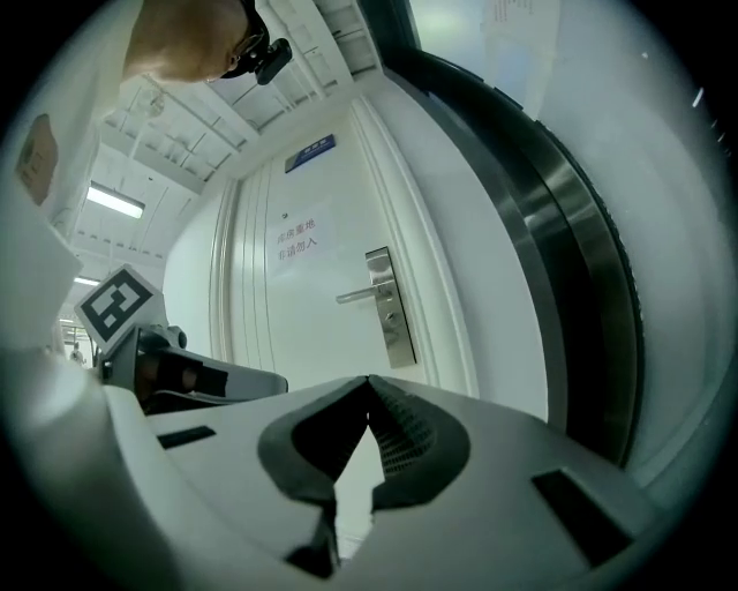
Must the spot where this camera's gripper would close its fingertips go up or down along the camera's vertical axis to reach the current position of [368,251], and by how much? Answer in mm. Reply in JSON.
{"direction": "up", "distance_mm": 180}

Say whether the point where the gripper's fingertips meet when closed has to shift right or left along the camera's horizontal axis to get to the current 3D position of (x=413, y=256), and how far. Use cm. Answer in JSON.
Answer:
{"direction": "right", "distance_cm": 11.4}

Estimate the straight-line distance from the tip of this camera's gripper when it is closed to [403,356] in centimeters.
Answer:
34.8

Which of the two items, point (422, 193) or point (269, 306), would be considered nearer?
point (422, 193)

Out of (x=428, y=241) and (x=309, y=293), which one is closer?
(x=428, y=241)

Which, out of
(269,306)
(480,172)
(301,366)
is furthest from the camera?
(269,306)

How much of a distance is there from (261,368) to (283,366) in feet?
0.433

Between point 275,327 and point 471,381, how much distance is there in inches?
24.89

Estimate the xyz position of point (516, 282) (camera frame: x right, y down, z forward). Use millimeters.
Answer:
(337, -27, 333)

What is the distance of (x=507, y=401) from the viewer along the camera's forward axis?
0.297m

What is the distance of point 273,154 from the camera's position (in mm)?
793

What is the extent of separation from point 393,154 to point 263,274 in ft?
2.157

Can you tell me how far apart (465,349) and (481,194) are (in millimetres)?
400

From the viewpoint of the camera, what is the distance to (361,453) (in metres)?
0.426

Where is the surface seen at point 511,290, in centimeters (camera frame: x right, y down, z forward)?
(32.4, -0.8, 33.5)

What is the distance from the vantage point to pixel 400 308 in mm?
442

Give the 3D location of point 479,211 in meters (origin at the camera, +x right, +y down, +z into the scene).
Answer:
(0.281, -0.212, 0.381)

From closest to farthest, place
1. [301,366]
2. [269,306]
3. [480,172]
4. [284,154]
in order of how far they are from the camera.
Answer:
[480,172]
[301,366]
[269,306]
[284,154]

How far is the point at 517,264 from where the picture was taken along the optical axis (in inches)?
13.22

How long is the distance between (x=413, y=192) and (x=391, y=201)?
6.8cm

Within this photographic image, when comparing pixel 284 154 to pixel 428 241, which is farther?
pixel 284 154

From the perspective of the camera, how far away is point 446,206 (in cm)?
41.0

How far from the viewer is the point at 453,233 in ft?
1.298

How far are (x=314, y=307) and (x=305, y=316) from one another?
0.048 meters

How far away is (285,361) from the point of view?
21.90 inches

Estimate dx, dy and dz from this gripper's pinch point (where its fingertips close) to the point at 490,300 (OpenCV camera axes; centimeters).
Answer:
(28.0, -3.8, 24.2)

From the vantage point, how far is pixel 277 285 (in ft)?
2.009
